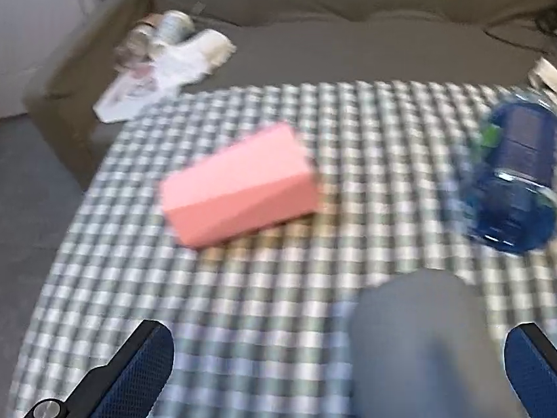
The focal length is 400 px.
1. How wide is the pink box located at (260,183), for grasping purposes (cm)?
5.5 centimeters.
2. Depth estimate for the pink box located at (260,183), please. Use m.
0.240 meters.
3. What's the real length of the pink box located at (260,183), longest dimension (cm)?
9.6 centimeters.
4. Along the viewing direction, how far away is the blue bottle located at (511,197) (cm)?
22.3 centimeters.
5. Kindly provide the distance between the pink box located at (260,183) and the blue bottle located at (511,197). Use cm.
15.0 centimeters.
